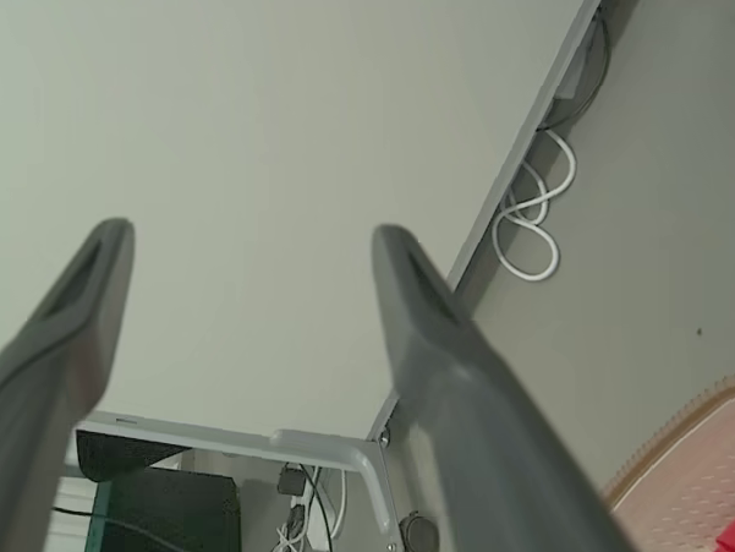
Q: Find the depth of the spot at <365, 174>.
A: About 31.6 in.
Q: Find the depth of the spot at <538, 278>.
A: About 34.2 in.
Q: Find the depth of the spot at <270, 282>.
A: About 34.4 in.
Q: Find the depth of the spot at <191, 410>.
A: About 39.2 in.
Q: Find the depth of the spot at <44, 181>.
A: About 27.8 in.
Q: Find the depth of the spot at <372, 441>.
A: About 44.2 in.
